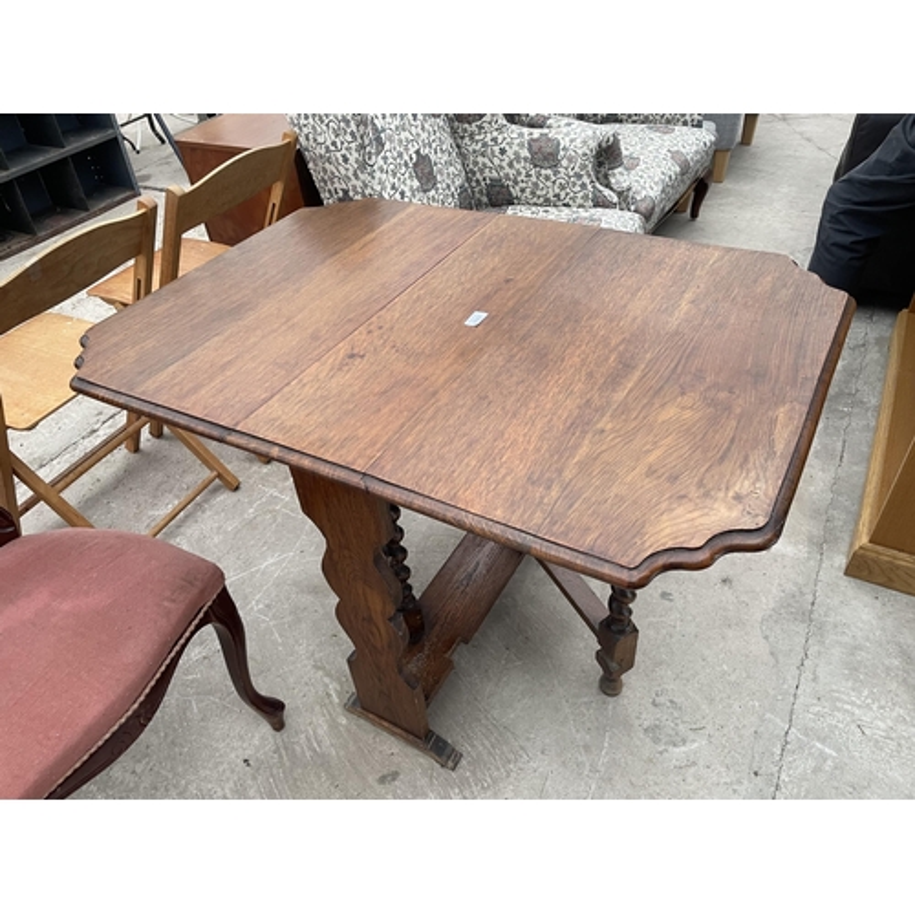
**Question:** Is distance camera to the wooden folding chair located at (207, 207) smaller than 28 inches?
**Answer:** Nope.

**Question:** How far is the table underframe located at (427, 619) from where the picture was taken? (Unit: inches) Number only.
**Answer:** 63.5

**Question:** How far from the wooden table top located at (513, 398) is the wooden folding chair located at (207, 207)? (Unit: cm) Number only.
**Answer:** 87.9

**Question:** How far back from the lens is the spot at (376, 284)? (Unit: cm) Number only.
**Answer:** 147.0

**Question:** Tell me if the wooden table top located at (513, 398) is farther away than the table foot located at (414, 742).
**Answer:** Nope.

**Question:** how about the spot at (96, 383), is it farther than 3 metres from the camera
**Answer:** Nope.

